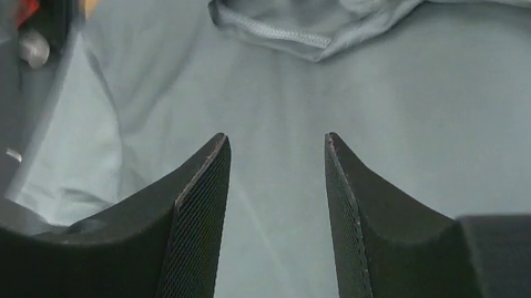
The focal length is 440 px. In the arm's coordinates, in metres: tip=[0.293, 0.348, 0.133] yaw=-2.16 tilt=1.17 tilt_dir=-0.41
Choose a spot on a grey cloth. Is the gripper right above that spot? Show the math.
Grey cloth: at (472, 22)
Going straight down, the gripper lands at: (363, 166)
Gap right in the picture ≈ 0.068 m
Gap up in the picture ≈ 0.076 m
Picture right, in the arm's axes = (cos(yaw), sin(yaw)) = (cos(-2.16), sin(-2.16)) = (-0.556, -0.831)
Picture up, in the arm's axes = (-sin(yaw), cos(yaw)) = (0.831, -0.556)
Move = gap right * picture right + gap up * picture up = 0.068 * (-0.556, -0.831) + 0.076 * (0.831, -0.556) = (0.025, -0.099) m
Goal = tip + move = (0.293, 0.348) + (0.025, -0.099) = (0.318, 0.249) m
Distance to move = sqrt(0.025^2 + (-0.099)^2) = 0.102 m
Lined up (within 0.02 m)? 0.102 >= 0.02, so no
